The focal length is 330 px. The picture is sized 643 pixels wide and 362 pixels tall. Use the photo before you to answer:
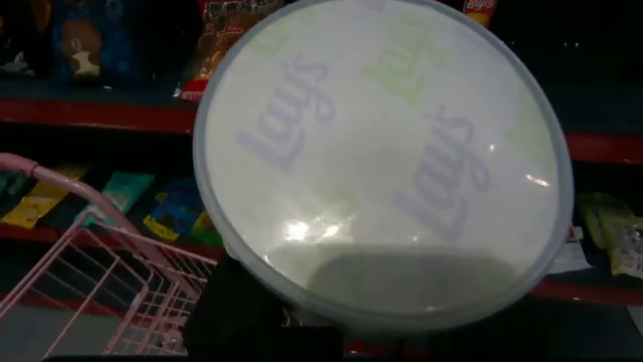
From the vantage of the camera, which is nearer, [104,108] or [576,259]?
[104,108]

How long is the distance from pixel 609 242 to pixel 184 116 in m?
1.017

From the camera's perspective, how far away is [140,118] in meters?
0.567

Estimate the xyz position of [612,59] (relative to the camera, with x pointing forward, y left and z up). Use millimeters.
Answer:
(635, -560, 250)

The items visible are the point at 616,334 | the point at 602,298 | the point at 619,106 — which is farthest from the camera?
the point at 616,334

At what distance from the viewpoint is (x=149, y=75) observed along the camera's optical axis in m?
0.612

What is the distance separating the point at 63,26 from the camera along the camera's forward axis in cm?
57.2

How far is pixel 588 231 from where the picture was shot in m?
0.849

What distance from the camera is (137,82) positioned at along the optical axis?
596 mm

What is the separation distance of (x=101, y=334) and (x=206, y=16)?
1.157 metres

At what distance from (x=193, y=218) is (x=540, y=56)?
910 millimetres

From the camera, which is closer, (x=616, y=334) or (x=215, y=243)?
(x=215, y=243)

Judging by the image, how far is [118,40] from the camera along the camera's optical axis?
570 millimetres

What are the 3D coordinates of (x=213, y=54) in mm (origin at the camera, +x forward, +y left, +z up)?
(563, 195, 232)

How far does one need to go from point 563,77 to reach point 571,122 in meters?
0.158

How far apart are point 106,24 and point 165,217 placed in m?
0.507

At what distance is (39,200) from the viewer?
0.925 meters

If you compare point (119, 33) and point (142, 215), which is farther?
point (142, 215)

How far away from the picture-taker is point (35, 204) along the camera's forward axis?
91.8 centimetres

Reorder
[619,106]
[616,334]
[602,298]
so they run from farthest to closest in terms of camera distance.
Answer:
1. [616,334]
2. [602,298]
3. [619,106]

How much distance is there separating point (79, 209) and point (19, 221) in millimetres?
152

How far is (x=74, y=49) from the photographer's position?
0.569 m

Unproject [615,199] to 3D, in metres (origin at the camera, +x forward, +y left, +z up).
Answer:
(0.898, -0.800, -0.032)
